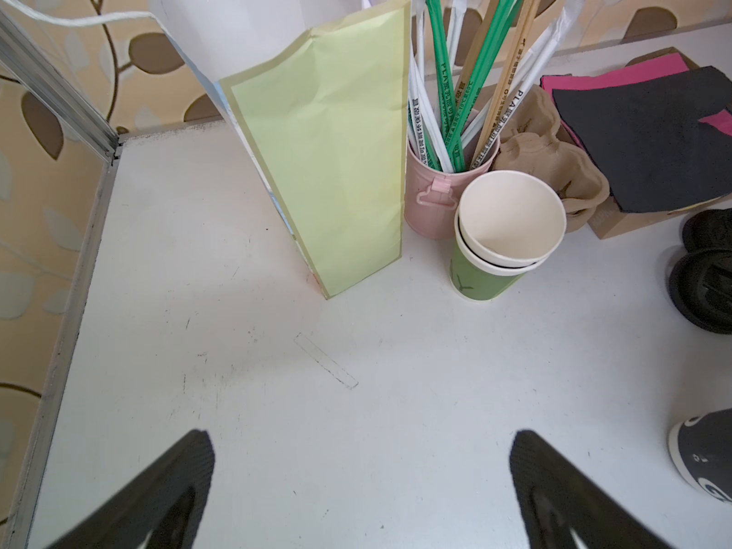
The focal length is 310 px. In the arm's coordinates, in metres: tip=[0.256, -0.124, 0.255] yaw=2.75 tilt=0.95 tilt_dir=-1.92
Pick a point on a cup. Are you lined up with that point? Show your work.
Cup: at (511, 210)
Spot straight below the gripper: (372, 447)
Offset right in the picture ≈ 0.135 m
Offset up in the picture ≈ 0.181 m
Picture right, in the arm's axes = (cos(yaw), sin(yaw)) = (cos(2.75), sin(2.75)) = (-0.924, 0.382)
Picture up, in the arm's axes = (-sin(yaw), cos(yaw)) = (-0.382, -0.924)
Move = offset right * picture right + offset up * picture up = 0.135 * (-0.924, 0.382) + 0.181 * (-0.382, -0.924) = (-0.194, -0.116) m
New position = tip + move = (0.256, -0.124) + (-0.194, -0.116) = (0.062, -0.240) m
Length of the move = sqrt((-0.194)^2 + (-0.116)^2) = 0.226 m
Lined up (within 0.02 m)? 0.226 >= 0.02, so no
